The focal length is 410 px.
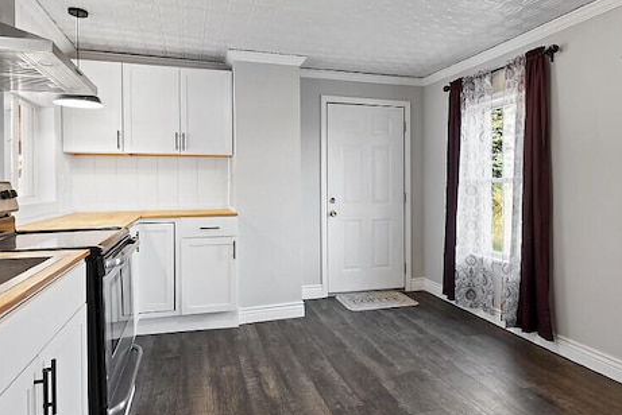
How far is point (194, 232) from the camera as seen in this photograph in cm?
338

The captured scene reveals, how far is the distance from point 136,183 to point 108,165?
0.29 m

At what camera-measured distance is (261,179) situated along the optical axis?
3.63m

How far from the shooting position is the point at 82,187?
3628 millimetres

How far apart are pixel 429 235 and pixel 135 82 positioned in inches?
130

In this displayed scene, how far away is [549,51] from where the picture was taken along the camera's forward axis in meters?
2.86

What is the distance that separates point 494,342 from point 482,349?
0.19 m

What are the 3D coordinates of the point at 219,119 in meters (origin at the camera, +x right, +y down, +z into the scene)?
(-0.82, -0.80, 3.62)

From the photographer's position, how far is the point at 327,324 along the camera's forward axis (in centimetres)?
359

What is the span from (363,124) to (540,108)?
1815 mm

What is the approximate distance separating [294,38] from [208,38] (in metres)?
0.69

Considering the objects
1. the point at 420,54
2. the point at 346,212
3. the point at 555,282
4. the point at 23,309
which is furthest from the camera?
the point at 346,212

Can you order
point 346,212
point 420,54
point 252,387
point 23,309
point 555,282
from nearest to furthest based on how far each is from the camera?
point 23,309 < point 252,387 < point 555,282 < point 420,54 < point 346,212

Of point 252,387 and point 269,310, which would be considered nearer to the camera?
point 252,387

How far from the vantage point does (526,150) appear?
119 inches

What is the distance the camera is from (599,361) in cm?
268

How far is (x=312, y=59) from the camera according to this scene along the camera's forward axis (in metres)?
3.77

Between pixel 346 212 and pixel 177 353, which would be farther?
pixel 346 212

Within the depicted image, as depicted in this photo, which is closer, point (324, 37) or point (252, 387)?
point (252, 387)

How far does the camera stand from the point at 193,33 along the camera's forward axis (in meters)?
3.06

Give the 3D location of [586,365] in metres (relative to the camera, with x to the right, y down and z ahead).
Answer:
(1.81, 1.04, 2.77)

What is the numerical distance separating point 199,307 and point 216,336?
273 millimetres

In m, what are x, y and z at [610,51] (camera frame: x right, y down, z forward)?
(1.88, -0.98, 2.50)
